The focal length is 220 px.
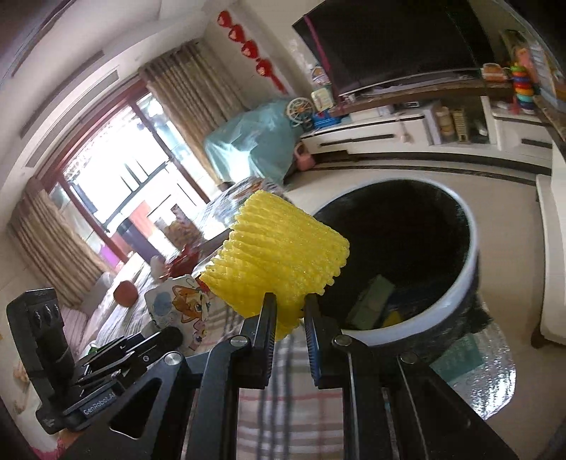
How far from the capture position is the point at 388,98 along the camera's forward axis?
0.943 m

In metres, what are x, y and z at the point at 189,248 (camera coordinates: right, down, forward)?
(-0.200, 0.012, 0.416)

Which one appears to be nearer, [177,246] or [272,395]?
[272,395]

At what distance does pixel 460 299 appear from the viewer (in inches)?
4.43

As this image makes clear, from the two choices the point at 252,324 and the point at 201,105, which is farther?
the point at 201,105

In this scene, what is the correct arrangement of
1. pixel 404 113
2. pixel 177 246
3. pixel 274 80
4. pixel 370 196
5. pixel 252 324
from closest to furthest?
pixel 252 324 < pixel 370 196 < pixel 177 246 < pixel 404 113 < pixel 274 80

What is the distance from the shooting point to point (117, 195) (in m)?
2.878

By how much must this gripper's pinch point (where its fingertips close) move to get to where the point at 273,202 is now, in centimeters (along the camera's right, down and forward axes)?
(-1.0, -6.1, 0.3)

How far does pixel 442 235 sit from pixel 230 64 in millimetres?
3017

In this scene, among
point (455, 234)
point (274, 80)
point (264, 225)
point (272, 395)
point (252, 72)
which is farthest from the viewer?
point (252, 72)

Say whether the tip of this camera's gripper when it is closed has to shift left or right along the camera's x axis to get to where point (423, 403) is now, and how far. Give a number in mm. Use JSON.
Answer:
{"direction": "right", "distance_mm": 38}

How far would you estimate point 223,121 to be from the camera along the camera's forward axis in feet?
7.613

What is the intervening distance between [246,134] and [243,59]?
1.085 metres

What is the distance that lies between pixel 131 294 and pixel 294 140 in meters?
1.730

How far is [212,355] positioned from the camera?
67mm

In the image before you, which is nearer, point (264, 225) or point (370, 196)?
point (264, 225)

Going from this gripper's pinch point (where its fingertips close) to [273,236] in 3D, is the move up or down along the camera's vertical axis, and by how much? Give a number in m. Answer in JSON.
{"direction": "up", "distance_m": 0.040}

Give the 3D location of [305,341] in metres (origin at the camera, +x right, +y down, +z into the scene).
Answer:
(0.016, 0.086, 0.175)

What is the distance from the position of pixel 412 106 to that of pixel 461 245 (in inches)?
49.52

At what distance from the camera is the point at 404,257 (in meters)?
0.267

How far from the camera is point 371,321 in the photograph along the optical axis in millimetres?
274

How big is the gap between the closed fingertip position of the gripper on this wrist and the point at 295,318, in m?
0.015

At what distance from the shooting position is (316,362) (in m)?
0.068

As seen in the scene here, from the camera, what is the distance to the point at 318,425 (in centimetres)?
11.6

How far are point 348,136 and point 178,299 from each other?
155.5 centimetres

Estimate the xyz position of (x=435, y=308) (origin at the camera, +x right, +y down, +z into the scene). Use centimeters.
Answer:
(9.3, 4.1, 10.8)

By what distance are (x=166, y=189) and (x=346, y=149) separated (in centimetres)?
321.1
